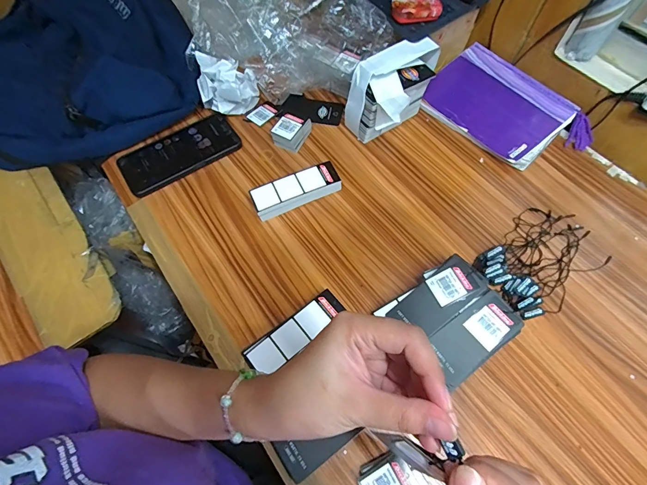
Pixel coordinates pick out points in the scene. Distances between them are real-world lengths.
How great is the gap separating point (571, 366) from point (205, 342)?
418 millimetres

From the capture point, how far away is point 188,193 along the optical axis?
500 millimetres

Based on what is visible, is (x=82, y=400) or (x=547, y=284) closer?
(x=82, y=400)

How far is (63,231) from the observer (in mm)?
467

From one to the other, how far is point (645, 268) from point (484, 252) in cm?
20.4

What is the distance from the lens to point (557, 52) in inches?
20.00

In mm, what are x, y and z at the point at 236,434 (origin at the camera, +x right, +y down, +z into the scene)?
(-56, 124, 223)

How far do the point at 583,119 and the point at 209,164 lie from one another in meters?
0.560

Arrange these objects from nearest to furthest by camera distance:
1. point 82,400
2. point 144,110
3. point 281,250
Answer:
point 82,400
point 281,250
point 144,110

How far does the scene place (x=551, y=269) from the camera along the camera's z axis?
17.36 inches

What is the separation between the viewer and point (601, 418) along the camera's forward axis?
1.205ft

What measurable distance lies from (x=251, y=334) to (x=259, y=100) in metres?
0.379

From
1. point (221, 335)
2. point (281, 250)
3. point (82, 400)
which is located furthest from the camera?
point (281, 250)

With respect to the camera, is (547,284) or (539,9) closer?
(547,284)

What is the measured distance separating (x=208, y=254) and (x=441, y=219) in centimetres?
31.7

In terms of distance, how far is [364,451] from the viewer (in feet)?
1.169

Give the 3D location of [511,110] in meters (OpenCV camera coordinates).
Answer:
(0.356, -0.250, 0.655)

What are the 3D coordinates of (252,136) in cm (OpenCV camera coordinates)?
(-11.1, -16.6, 54.0)

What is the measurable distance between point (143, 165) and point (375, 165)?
13.51 inches

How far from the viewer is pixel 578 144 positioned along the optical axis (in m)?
0.521

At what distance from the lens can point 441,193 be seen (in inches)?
19.54

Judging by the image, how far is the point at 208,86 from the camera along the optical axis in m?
0.519
